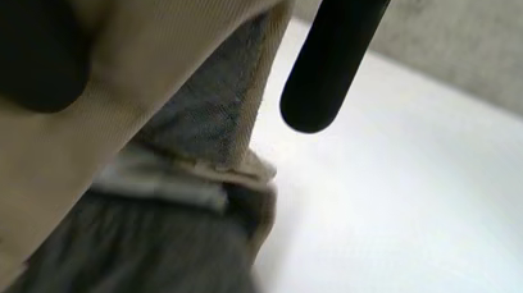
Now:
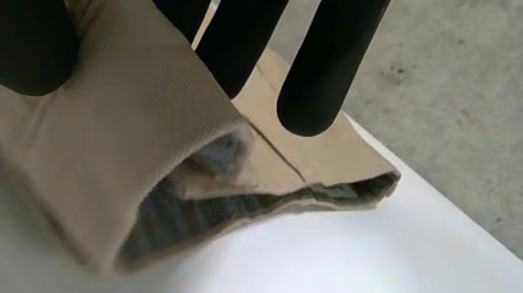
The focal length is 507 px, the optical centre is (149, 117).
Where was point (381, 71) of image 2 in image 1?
[400, 3]
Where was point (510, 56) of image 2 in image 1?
out of view
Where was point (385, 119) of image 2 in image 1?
[417, 48]
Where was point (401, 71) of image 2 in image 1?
out of view
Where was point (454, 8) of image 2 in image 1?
out of view
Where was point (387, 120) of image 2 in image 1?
[420, 49]
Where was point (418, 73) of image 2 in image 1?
out of view
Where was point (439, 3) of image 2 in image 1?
out of view
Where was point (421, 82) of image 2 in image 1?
[444, 3]
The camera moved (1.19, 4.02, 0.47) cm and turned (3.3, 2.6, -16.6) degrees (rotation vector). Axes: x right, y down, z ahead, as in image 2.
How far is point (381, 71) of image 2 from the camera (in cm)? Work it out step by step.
In image 1: (400, 3)
Lens distortion: small
Without the rotation = (400, 3) rotated by (-3.3, -2.6, 16.6) degrees = (388, 106)
Shift in y = 106 − 71 = 35 px
Pixels from centre = 106 − 117 = -11 px
Depth = (focal length × move down − pixels from centre × move ahead) / shift = (507 × 4.02 − (-11) × 0.47) / 35 = (2038.14 − (-5.17)) / 35 = 2043.31 / 35 = 58.4 cm
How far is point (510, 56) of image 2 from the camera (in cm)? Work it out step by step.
In image 1: out of view, so can't triangulate
Estimated depth ≈ 52.5 cm
